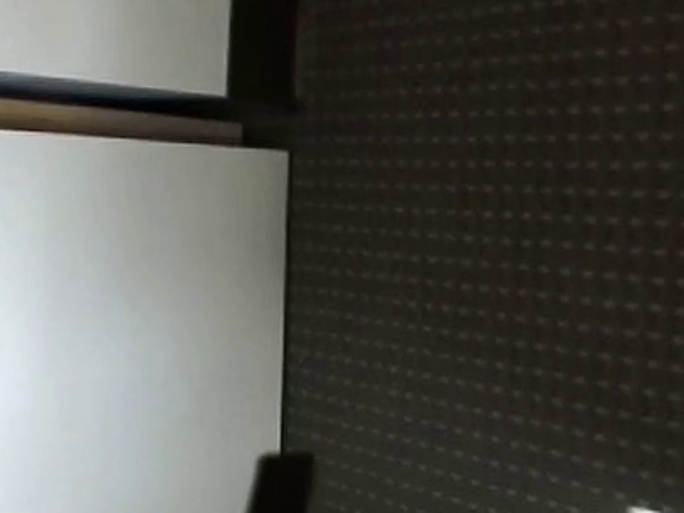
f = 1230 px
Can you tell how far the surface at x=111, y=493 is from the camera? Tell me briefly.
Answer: Looks like 1.41 m.
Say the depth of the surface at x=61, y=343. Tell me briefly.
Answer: 1.35 m or so.
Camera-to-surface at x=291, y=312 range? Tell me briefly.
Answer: About 1.53 m from the camera.
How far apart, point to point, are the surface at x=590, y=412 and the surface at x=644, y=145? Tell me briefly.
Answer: Looks like 0.25 m.
